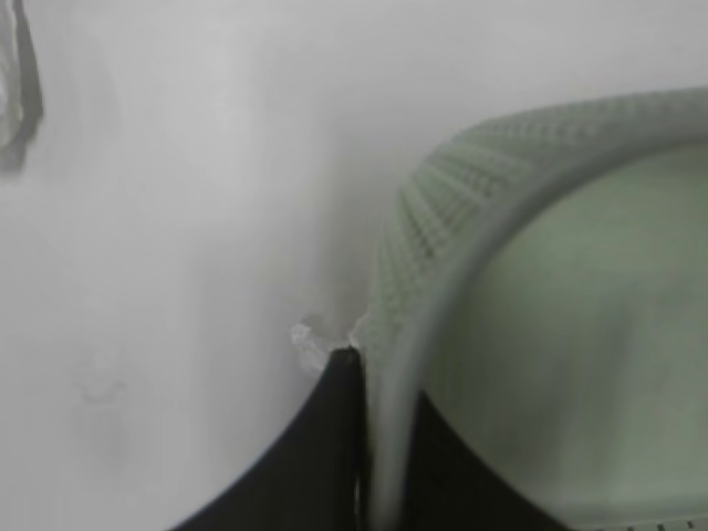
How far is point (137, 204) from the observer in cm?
19.6

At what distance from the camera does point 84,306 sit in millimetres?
204

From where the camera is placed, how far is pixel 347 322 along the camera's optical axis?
0.213 m

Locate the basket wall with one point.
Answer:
(476, 178)

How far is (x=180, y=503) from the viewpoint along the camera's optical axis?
0.755 feet

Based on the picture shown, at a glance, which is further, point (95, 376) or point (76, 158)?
point (95, 376)

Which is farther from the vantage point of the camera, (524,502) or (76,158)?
(76,158)

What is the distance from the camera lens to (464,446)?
0.266 ft

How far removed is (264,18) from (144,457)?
0.576ft

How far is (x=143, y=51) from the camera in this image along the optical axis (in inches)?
7.20

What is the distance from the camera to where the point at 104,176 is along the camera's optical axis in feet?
0.631

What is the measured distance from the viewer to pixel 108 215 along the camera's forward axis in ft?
0.643

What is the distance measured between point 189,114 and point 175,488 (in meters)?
0.152

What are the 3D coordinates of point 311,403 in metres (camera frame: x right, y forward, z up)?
(-0.007, 0.093, -0.027)

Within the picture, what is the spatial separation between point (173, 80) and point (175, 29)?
0.64 inches

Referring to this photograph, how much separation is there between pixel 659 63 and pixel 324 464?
19.0 centimetres

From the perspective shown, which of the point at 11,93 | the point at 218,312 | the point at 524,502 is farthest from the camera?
the point at 218,312

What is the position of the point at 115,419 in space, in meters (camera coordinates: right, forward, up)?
(-0.094, 0.217, -0.068)
